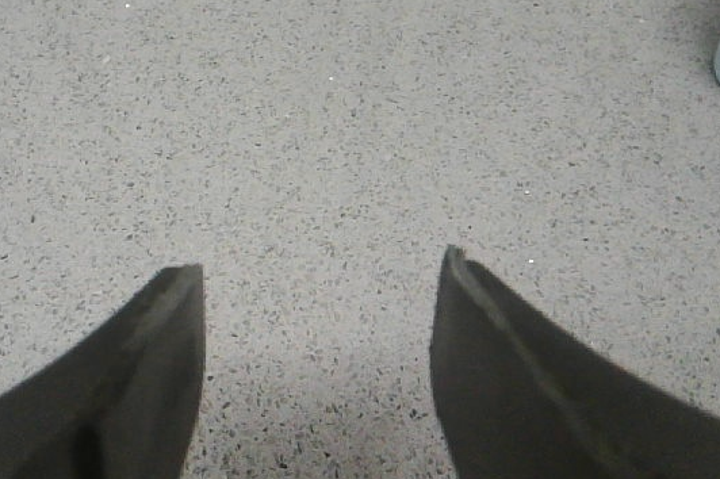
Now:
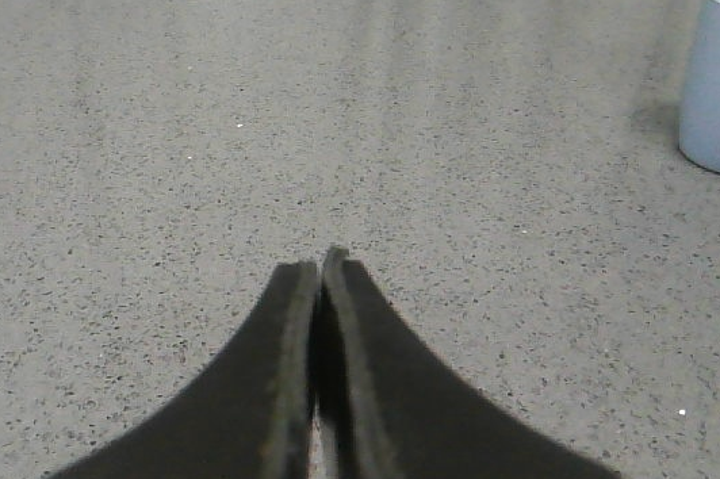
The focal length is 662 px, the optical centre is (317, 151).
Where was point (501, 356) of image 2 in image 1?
hidden
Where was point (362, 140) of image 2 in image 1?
[355, 51]
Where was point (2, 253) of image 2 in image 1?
out of view
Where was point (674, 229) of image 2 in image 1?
[689, 189]
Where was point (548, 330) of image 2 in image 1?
hidden
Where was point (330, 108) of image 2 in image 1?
[320, 0]
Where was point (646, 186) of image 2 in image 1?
[668, 125]
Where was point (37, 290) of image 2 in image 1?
[1, 272]
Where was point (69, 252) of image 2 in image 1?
[31, 219]
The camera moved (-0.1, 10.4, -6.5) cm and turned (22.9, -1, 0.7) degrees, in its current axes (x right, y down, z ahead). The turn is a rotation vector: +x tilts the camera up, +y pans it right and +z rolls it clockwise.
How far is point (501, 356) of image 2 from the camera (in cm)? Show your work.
Same point in image 1: hidden, so can't triangulate
Depth by eye ≈ 29.4 cm
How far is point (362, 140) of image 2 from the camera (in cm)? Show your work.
Same point in image 1: (355, 51)
Lens distortion: small
With the camera's turn undone = (355, 51) rotated by (-22.9, 1, -0.7) degrees = (368, 319)
Disparity in y = 319 − 140 = 179 px
Pixels from centre = 319 − 151 = 168 px
Depth = (focal length × move down − pixels from centre × move ahead) / disparity = (662 × 10.4 − 168 × (-6.5)) / 179 = (6884.8 − (-1092)) / 179 = 7976.8 / 179 = 44.6 cm
